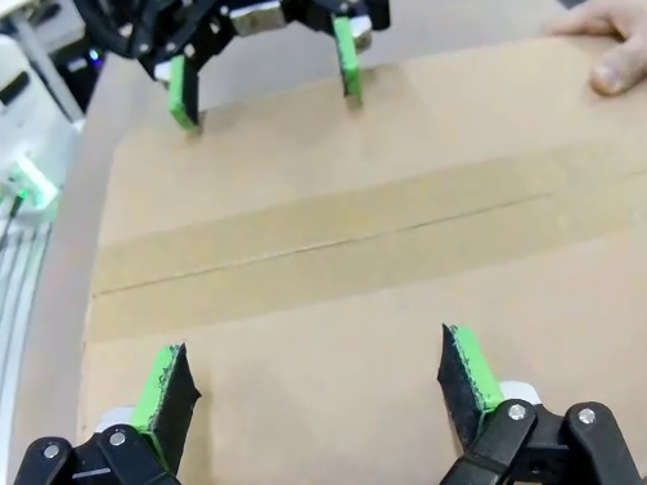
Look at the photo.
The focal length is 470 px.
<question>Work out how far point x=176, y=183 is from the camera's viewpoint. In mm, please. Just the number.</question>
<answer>231</answer>
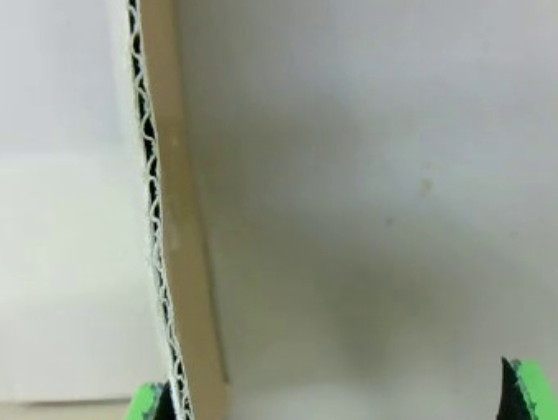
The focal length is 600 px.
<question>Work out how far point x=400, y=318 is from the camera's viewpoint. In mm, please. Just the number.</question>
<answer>306</answer>
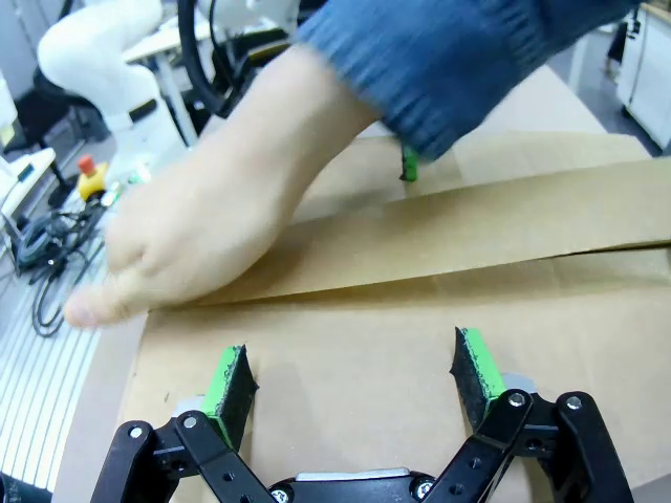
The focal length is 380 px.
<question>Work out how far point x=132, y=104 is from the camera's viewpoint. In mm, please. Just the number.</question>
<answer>523</answer>
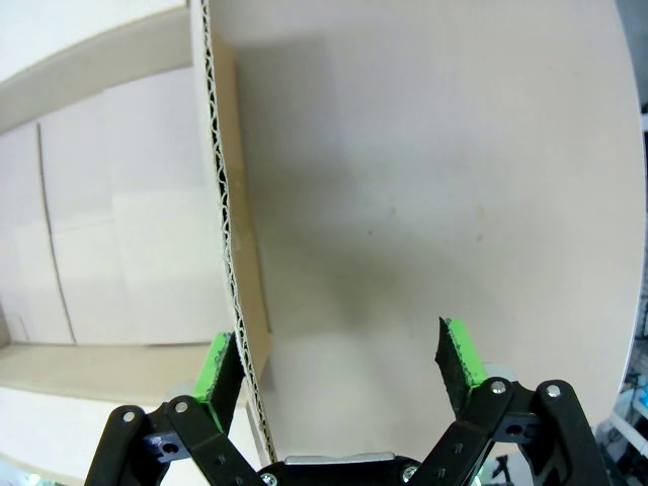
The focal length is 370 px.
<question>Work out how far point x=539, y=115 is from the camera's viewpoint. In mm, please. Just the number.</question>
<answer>280</answer>
